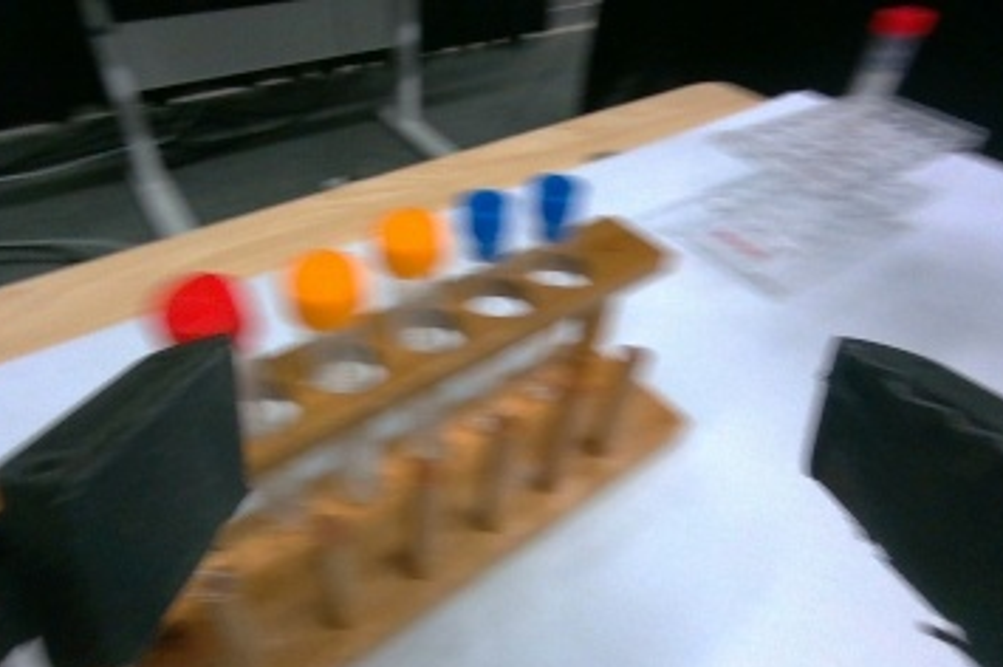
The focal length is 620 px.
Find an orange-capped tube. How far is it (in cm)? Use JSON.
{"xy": [326, 275], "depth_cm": 15.6}
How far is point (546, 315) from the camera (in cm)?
21.3
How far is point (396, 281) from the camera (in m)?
0.177
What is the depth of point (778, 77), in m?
1.206
